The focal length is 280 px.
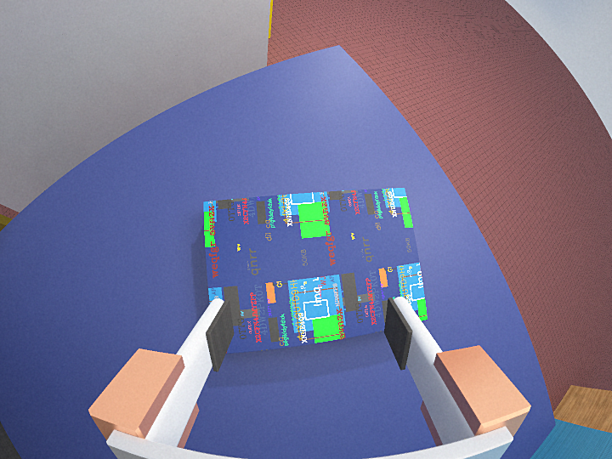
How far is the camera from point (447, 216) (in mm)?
324

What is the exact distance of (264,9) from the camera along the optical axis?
473mm

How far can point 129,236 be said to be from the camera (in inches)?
10.43

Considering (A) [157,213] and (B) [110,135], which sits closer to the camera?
(A) [157,213]

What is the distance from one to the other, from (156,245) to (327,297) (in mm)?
185

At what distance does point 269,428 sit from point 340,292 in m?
0.166

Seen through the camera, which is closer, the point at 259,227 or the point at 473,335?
the point at 259,227

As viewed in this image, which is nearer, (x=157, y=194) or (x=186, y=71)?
(x=157, y=194)

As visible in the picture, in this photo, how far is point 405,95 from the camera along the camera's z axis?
4.468ft

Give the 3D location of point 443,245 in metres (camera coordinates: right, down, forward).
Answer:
(0.168, 0.019, 0.314)

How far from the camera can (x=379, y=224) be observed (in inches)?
11.03

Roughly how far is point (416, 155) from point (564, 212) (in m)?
2.024

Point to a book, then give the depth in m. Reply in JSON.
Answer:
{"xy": [311, 264], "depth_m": 0.261}

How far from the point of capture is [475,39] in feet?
5.600

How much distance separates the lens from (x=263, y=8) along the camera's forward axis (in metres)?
0.466

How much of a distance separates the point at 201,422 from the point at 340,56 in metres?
0.508

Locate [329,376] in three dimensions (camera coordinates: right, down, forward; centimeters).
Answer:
(2.4, 15.3, 26.2)

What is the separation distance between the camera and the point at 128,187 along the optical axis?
277 millimetres
